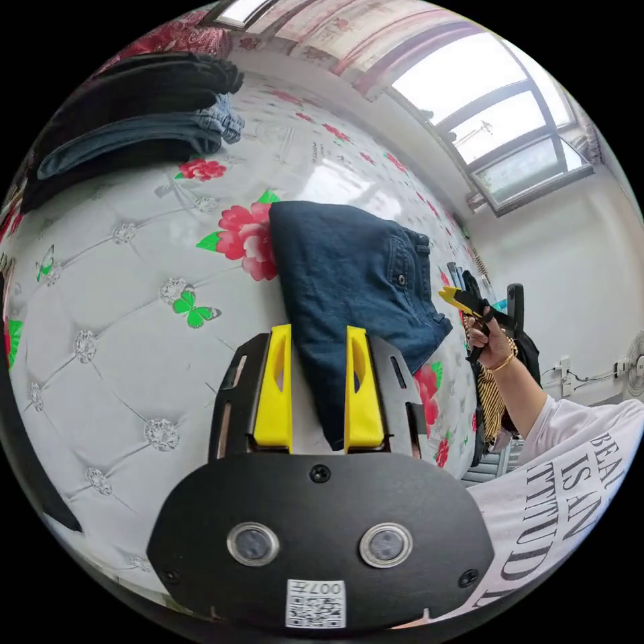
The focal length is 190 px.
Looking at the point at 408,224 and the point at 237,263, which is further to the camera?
the point at 408,224

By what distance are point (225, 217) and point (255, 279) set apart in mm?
97

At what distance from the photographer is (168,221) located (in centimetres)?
15.3

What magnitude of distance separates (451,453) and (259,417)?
1.727ft

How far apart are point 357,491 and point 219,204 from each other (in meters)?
0.296

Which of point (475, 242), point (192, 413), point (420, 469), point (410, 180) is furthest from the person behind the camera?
point (475, 242)

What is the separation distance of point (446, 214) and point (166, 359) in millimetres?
1815

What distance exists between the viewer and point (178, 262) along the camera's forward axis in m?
0.155

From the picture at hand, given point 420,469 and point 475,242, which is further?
point 475,242

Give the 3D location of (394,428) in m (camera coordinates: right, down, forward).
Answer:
(0.028, 0.039, 0.064)

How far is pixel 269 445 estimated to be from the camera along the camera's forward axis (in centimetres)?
6.0

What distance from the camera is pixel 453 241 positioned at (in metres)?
0.918

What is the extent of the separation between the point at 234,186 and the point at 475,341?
1.619ft

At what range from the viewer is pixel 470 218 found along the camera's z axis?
1.423 meters

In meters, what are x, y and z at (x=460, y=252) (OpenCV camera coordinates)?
(0.876, -0.477, 0.966)

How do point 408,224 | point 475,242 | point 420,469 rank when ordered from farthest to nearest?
point 475,242 → point 408,224 → point 420,469

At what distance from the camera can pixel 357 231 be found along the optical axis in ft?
0.798

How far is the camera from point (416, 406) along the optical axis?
73 mm

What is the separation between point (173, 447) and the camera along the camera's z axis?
0.110 m

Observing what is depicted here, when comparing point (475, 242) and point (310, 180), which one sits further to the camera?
point (475, 242)

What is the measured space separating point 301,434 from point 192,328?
5.92 inches

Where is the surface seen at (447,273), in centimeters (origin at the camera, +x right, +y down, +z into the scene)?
(46.5, -20.2, 60.2)

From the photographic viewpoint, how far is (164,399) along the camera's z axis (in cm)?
12.0
